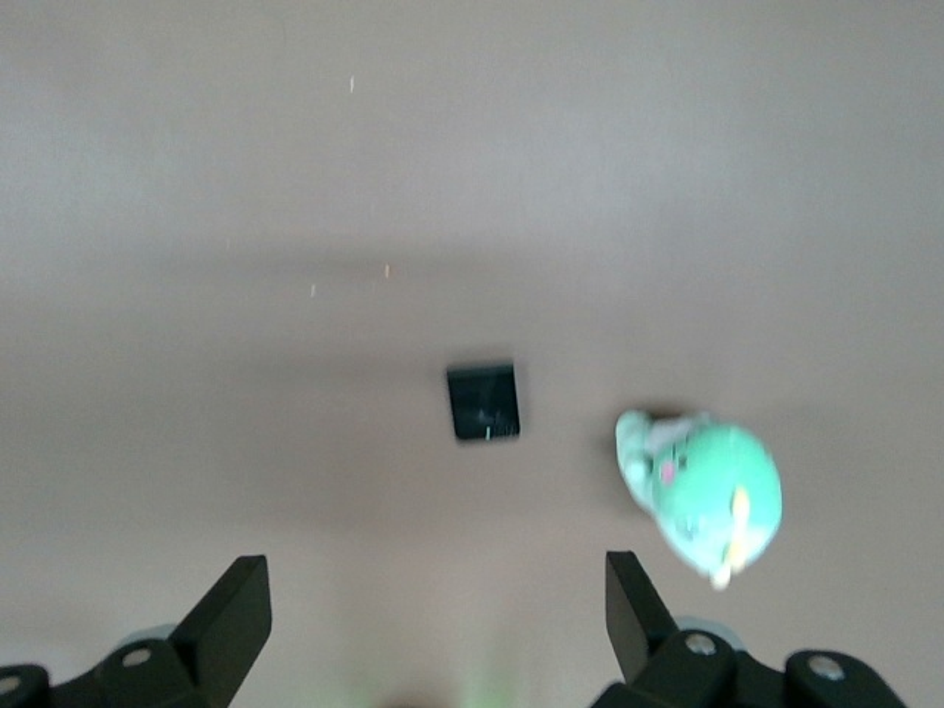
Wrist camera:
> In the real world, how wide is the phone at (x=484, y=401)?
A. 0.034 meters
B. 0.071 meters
B
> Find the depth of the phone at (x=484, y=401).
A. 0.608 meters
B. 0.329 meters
A
